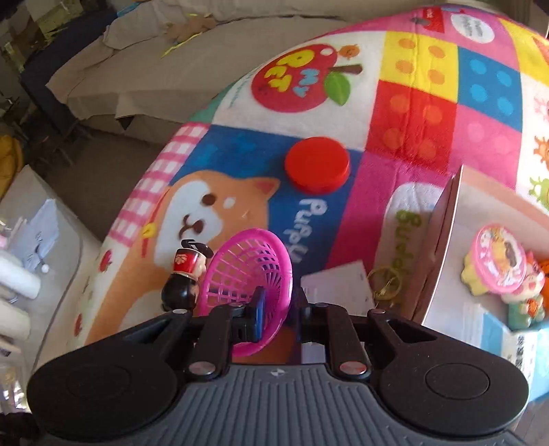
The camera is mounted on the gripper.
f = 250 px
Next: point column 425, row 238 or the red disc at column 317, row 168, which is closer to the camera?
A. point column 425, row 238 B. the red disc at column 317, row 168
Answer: A
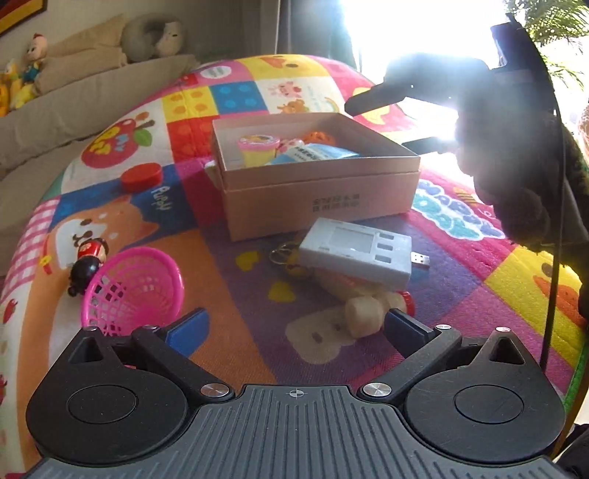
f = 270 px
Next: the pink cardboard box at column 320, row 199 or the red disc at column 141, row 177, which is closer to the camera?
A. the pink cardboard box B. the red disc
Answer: A
